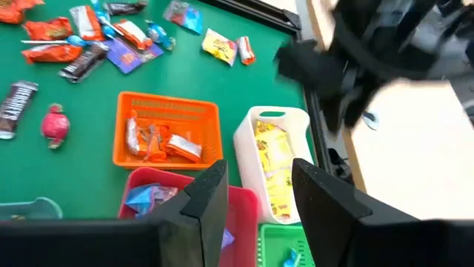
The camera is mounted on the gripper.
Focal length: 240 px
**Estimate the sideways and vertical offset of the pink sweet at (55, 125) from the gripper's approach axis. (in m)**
Left by 0.257 m; down by 0.049 m

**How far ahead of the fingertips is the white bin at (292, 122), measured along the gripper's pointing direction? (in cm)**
Approx. 35.5 cm

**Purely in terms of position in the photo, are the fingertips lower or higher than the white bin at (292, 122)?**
Lower

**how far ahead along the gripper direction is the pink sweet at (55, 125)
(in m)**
Approx. 0.211 m

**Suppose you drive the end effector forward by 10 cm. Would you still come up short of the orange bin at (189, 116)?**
Yes

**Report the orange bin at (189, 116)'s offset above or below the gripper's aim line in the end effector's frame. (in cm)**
Down by 6.4 cm

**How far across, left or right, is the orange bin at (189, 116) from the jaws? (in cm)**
Left by 9.1 cm

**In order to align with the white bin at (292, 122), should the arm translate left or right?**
Right

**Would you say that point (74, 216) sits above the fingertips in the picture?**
No

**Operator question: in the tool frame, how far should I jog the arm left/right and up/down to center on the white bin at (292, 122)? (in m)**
Right by 0.099 m; down by 0.091 m

